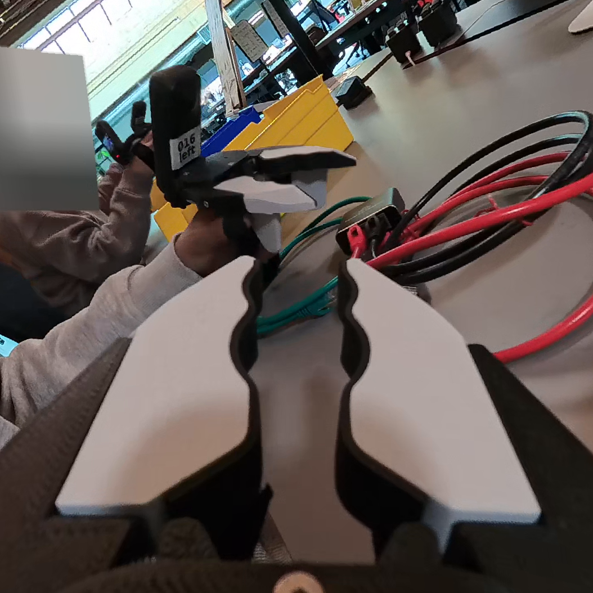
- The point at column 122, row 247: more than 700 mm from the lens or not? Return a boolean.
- true
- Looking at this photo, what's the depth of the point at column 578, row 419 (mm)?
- around 175 mm
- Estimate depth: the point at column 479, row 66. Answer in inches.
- around 21.4 in
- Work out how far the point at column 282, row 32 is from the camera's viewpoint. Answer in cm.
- around 376.8 cm
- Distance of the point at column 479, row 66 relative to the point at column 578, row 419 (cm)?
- around 50.8 cm
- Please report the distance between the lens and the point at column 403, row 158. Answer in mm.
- around 493 mm
